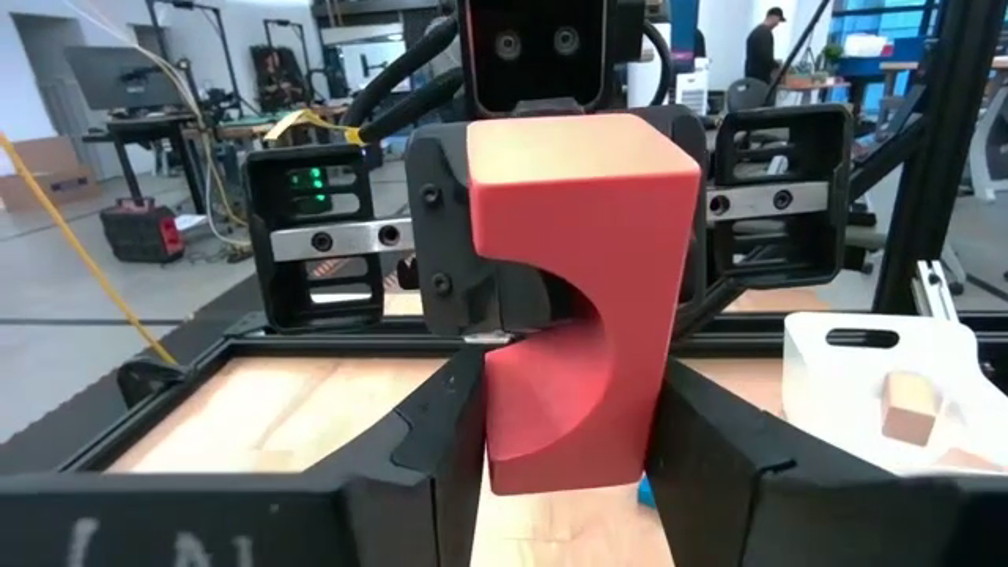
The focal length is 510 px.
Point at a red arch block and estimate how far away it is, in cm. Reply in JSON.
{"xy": [583, 181], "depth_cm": 6.6}
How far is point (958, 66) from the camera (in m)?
0.41
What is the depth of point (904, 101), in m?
0.44
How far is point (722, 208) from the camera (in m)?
0.16
